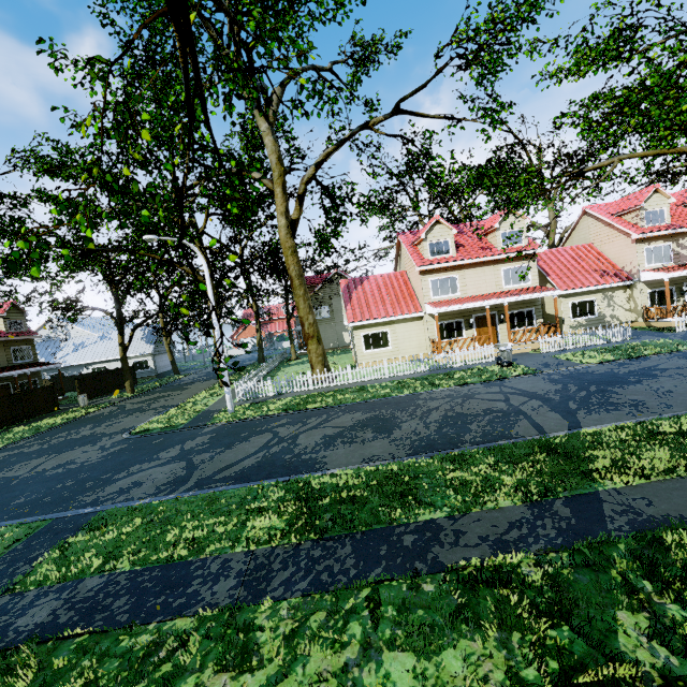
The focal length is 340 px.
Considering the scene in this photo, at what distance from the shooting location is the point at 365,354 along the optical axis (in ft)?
79.6

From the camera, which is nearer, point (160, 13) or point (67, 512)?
point (160, 13)

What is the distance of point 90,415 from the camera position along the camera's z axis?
2297 centimetres

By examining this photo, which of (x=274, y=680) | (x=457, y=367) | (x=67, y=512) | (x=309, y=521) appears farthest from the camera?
(x=457, y=367)

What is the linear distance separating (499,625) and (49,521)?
1028 cm

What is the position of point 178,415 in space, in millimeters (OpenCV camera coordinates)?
(-8822, 3879, 18391)

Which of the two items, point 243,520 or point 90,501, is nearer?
point 243,520

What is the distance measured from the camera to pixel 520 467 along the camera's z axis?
24.0 feet

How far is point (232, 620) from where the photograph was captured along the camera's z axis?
4.60 m

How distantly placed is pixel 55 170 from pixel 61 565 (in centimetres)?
2239

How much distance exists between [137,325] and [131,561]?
28827 mm

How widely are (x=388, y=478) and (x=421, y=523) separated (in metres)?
2.00

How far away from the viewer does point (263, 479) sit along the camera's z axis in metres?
9.21

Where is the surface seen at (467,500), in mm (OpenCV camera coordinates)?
(2386, 3026, 6609)

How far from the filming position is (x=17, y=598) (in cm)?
577

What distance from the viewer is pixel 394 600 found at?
4.48 meters

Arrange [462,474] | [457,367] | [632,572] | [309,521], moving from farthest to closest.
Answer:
[457,367], [462,474], [309,521], [632,572]

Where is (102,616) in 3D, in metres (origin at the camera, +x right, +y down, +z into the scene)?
(-3.53, 4.00, 5.03)

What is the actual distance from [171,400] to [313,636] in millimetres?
23125

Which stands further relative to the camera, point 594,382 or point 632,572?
point 594,382

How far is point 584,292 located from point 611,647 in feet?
87.0

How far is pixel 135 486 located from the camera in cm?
994

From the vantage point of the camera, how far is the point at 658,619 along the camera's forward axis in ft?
12.2
